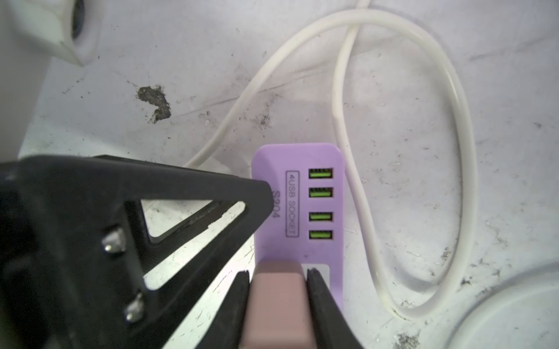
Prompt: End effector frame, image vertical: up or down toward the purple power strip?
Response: up

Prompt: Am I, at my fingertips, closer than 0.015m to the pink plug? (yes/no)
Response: no

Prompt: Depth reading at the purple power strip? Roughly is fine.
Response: about 0.10m

